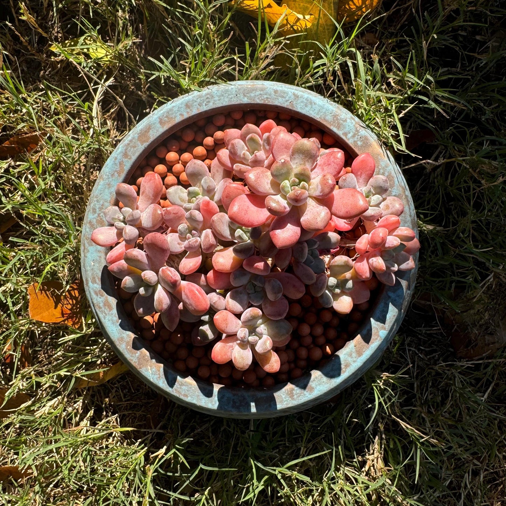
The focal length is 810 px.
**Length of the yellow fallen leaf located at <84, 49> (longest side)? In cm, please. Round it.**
I'd put the yellow fallen leaf located at <84, 49> at 4 cm.

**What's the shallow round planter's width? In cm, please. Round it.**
18 cm wide.

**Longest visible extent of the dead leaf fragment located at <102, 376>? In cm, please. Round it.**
My estimate is 4 cm.

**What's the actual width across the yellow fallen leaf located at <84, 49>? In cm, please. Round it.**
Somewhere near 2 cm.

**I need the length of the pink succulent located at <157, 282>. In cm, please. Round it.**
Roughly 5 cm.

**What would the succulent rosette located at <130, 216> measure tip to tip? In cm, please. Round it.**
Around 5 cm, longest side.

